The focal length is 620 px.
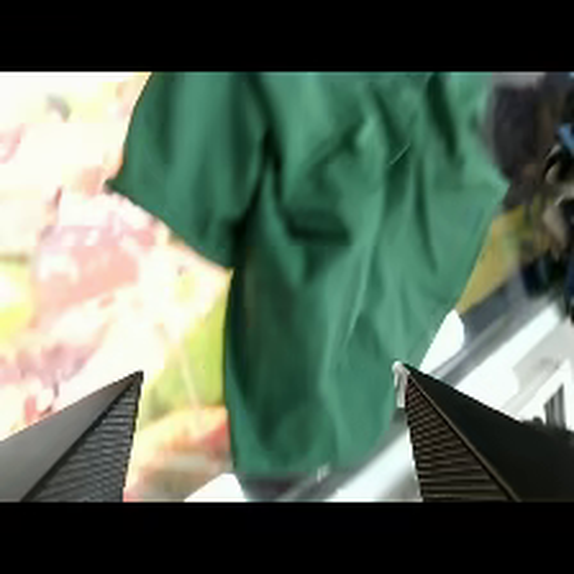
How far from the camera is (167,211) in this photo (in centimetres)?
40.0

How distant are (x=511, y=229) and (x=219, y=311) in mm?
454

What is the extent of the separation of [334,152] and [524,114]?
0.388 metres

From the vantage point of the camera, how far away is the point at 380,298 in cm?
55.4

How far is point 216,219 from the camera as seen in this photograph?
0.418 meters

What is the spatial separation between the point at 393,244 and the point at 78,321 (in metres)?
0.284

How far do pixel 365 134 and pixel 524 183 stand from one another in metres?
0.368

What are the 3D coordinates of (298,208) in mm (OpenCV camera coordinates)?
(22, -63, 442)

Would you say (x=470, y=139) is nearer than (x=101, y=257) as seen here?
No

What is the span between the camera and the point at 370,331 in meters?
0.561

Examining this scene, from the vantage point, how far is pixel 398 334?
1.954ft

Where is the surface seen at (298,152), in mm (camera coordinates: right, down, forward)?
(22, -104, 442)

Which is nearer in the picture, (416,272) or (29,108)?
(29,108)

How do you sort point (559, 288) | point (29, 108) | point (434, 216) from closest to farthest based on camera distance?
1. point (29, 108)
2. point (434, 216)
3. point (559, 288)

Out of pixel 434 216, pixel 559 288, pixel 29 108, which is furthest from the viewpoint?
pixel 559 288

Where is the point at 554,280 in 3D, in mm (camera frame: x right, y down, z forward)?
(394, -22, 845)

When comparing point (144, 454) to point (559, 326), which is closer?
point (144, 454)

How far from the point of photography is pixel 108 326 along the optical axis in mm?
391

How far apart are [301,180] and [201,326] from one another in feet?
0.420

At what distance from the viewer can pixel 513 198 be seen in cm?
74.0

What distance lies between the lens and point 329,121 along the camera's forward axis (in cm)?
46.3

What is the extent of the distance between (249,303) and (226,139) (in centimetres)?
11.7

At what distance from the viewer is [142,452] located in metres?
0.422
